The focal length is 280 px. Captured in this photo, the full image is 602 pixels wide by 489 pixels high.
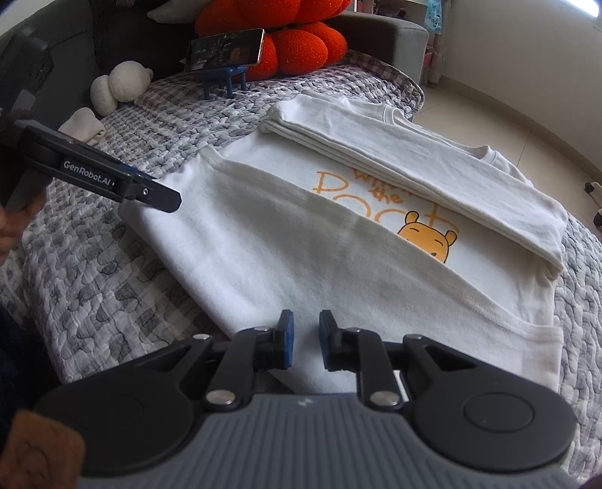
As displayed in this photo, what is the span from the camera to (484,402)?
0.153 feet

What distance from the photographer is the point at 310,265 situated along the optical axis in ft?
0.63

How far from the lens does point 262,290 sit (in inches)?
7.18

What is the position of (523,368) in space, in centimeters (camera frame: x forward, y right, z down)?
(13.5, 15.3, 8.2)

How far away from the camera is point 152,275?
0.647 feet

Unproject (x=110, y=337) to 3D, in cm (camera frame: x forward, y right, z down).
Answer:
(16.4, -14.1, 6.5)

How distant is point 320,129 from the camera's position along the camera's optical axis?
0.30 metres

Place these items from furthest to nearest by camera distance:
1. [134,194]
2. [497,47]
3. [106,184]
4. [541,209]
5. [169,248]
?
[497,47] > [541,209] > [169,248] > [134,194] > [106,184]

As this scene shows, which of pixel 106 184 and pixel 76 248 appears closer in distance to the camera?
pixel 106 184

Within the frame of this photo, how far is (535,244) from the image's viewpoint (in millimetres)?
174

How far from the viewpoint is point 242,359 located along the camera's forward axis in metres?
0.07

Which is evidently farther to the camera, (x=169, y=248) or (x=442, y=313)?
(x=169, y=248)

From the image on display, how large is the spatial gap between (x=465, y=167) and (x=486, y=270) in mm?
129

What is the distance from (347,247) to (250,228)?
0.08 meters

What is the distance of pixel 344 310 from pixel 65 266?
0.26 metres

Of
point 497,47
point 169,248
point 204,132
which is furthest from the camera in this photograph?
point 497,47

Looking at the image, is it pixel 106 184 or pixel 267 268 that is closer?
pixel 106 184

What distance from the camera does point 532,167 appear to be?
1040 mm

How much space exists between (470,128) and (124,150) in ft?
5.18

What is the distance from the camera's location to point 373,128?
0.986 feet

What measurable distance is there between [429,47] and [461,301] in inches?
78.98

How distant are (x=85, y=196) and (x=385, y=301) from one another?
0.37 meters

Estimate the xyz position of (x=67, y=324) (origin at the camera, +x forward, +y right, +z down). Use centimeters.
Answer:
(16.6, -19.7, 6.3)
